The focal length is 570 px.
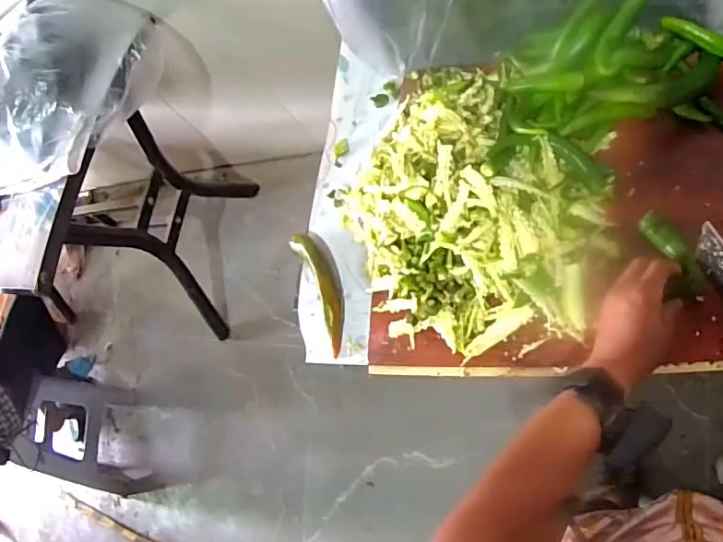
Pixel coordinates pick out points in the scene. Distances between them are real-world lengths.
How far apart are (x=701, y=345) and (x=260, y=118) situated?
1.384 meters

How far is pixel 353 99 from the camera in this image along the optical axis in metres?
0.792

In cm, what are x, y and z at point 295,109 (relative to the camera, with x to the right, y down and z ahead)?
(-20.6, -43.3, 154.1)

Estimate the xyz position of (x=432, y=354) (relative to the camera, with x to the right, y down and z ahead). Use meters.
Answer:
(0.074, 0.088, 0.597)

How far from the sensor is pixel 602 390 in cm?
41.6

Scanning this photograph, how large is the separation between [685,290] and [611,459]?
7.78 inches

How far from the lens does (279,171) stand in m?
1.840

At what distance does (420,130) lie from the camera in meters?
0.624

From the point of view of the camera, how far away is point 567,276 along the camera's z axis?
54.9cm

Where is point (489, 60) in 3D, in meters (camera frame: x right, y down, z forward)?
(0.151, -0.271, 0.684)

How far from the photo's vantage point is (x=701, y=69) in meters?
0.520

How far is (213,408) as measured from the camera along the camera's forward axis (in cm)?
164.3

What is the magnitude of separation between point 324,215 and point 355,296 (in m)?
0.125

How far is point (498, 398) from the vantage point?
127.2cm

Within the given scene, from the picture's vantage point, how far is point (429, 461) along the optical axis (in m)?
1.320

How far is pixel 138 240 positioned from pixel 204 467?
0.660m
